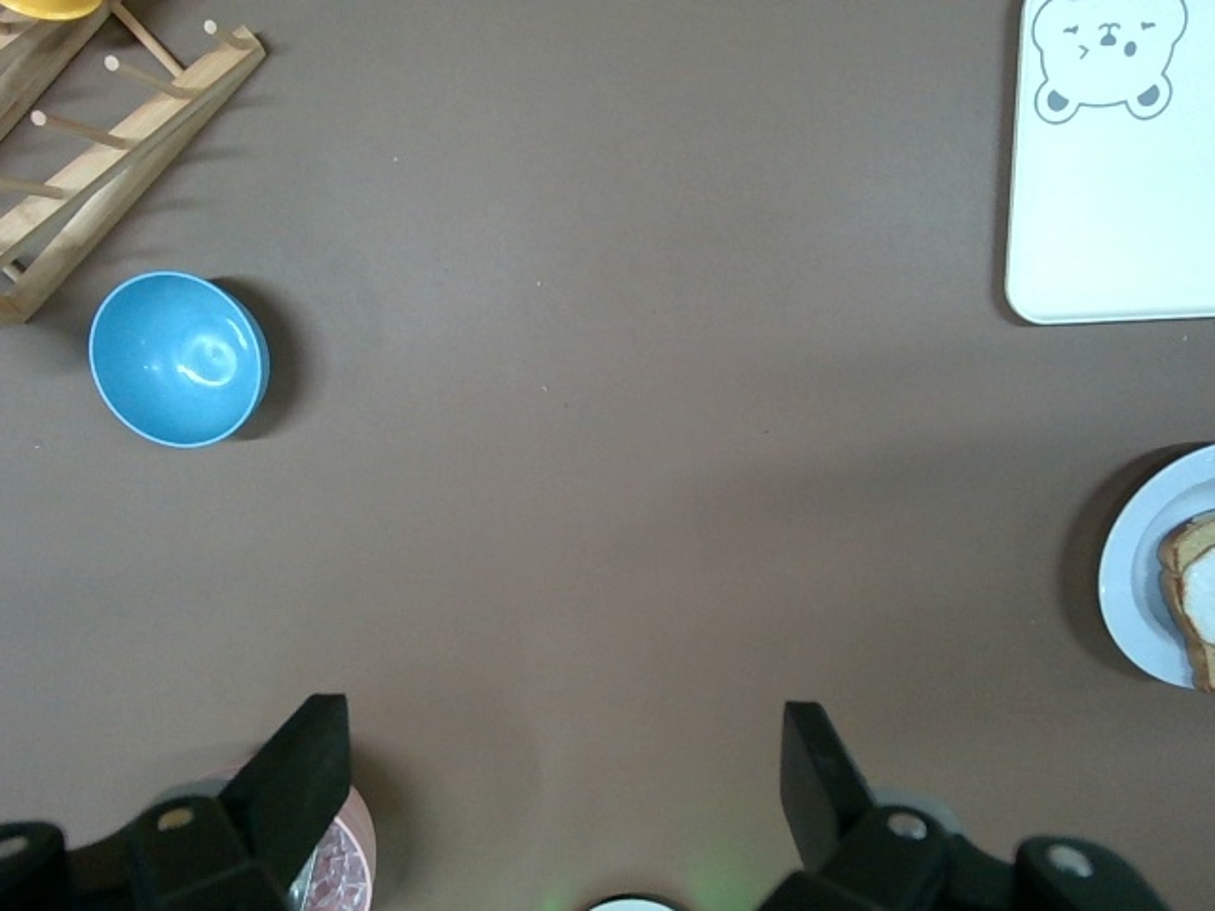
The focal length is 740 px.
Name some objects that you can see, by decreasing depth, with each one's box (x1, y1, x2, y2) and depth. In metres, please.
1. white plate: [1099, 446, 1215, 689], 0.623 m
2. blue bowl: [89, 271, 270, 448], 0.604 m
3. white cutting board: [1006, 0, 1215, 323], 0.585 m
4. wooden dish rack: [0, 0, 266, 325], 0.552 m

